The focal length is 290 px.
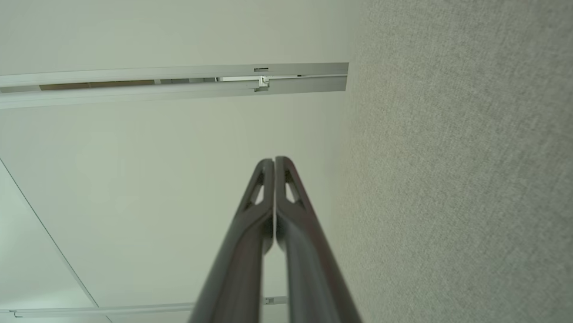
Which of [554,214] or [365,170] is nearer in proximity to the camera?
[554,214]

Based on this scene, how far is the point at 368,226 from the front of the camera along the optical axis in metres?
0.343

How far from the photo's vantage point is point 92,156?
0.757 meters

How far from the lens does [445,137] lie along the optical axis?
0.202 m

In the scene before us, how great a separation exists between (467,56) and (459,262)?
0.425 ft

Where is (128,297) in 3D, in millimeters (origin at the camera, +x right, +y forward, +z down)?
(-622, 1124, 537)

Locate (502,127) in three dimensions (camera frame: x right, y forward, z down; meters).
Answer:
(0.113, 0.157, -0.018)

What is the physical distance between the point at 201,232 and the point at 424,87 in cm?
89.7

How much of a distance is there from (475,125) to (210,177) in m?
0.759

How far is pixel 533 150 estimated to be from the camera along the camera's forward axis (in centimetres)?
14.3

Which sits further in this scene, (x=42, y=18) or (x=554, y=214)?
(x=42, y=18)

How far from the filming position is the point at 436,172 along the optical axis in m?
0.214

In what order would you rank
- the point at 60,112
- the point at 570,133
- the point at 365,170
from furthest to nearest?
1. the point at 60,112
2. the point at 365,170
3. the point at 570,133

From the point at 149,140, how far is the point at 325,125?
481 millimetres

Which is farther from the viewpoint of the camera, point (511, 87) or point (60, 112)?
point (60, 112)

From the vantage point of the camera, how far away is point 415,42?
0.229m

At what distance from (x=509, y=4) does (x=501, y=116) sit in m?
0.057

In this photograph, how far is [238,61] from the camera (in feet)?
2.245

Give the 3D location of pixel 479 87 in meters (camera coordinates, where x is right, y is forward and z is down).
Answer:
(0.110, 0.170, -0.042)

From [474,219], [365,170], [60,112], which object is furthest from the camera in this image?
[60,112]

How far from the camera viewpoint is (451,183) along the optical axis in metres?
0.200

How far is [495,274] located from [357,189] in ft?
0.676

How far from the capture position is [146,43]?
24.85 inches
